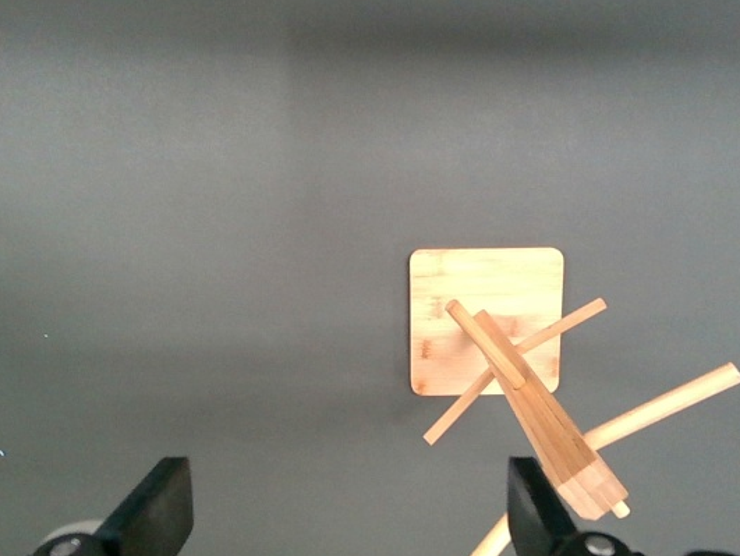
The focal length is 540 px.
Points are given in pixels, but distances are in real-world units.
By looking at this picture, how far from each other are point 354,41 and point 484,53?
0.430ft

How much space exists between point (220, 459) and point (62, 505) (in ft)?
0.669

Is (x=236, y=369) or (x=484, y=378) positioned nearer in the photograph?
(x=484, y=378)

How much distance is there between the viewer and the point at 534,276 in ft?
1.843

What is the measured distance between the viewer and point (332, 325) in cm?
58.9

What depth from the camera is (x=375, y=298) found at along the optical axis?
58.3 centimetres

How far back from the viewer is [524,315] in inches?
22.38

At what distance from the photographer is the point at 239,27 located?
54.7 centimetres

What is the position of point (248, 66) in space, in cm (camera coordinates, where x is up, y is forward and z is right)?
(21.6, 55.3, -12.4)

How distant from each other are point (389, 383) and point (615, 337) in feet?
0.821

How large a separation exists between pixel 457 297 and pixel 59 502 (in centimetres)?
52.6

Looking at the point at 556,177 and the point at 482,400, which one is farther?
the point at 482,400

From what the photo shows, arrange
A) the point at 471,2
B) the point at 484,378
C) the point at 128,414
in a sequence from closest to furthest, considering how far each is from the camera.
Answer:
1. the point at 484,378
2. the point at 471,2
3. the point at 128,414

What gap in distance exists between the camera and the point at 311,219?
573 mm

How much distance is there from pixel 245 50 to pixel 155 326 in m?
0.310

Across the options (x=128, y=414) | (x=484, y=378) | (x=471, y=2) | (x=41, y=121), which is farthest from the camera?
(x=128, y=414)

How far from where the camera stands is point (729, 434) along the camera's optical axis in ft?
1.936

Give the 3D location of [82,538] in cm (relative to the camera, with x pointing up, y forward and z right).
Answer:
(-5.4, 11.0, -5.9)

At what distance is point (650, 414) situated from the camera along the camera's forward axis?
10.15 inches

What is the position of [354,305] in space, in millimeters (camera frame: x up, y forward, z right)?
(-30, 585, -16)

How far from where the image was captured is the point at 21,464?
2.062ft

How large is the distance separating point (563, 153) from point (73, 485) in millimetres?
668

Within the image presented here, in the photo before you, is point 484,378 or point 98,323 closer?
point 484,378
